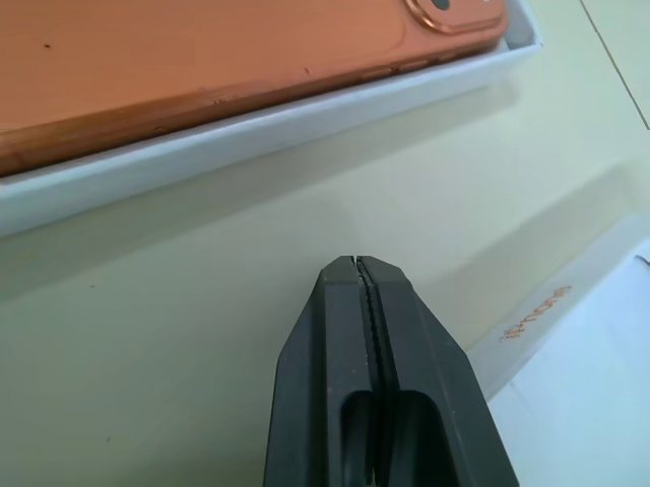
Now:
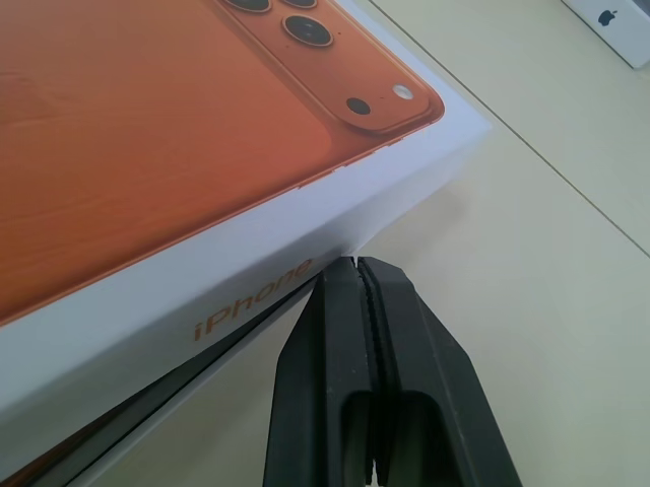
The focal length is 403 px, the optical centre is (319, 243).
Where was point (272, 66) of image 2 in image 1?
out of view
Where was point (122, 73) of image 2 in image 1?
out of view
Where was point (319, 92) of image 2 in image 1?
out of view
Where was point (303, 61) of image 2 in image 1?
out of view
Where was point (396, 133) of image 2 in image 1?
moved
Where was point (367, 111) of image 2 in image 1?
moved
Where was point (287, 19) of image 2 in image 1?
out of view
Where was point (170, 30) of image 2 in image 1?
out of view
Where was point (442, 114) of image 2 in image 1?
moved
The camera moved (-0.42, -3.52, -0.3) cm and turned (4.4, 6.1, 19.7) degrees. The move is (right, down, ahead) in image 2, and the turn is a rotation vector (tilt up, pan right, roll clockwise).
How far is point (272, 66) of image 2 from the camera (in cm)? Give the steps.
In image 1: out of view, so can't triangulate
Depth ≈ 10.1 cm
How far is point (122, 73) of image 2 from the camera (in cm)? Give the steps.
In image 1: out of view, so can't triangulate
Depth ≈ 8.3 cm
